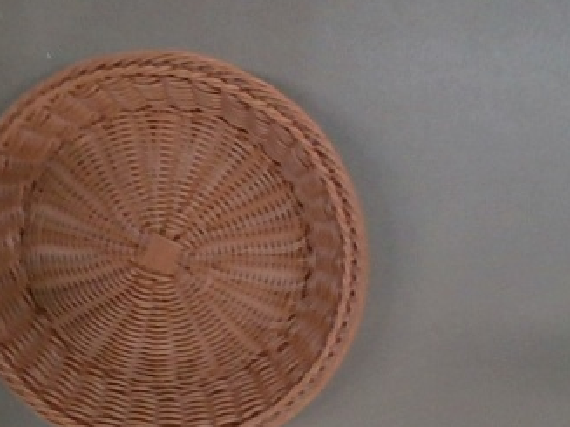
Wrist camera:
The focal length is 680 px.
**Question:** What's the camera's distance to the spot at (37, 210)?
Options: 35.4 in | 10.6 in | 19.4 in
**Answer:** 19.4 in

**Question:** Distance between the spot at (23, 298) and the spot at (72, 84) please
Options: 6.8 in | 12.8 in
**Answer:** 6.8 in

**Question:** How far back from the lens is the spot at (72, 84)?
Options: 17.2 in | 8.3 in
**Answer:** 17.2 in

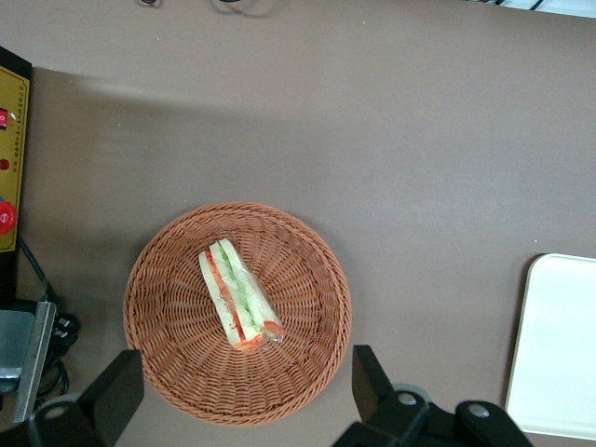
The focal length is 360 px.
**Question:** What's the camera's distance to the spot at (369, 291)?
Options: 53.6 in | 33.1 in | 20.4 in | 12.6 in
**Answer:** 20.4 in

**Question:** Distance between the spot at (564, 367) and the spot at (369, 291) please
Options: 24.7 in | 12.2 in
**Answer:** 12.2 in

**Question:** How far back from the lens is the spot at (208, 14)?
Options: 19.5 in | 12.0 in | 31.7 in
**Answer:** 19.5 in

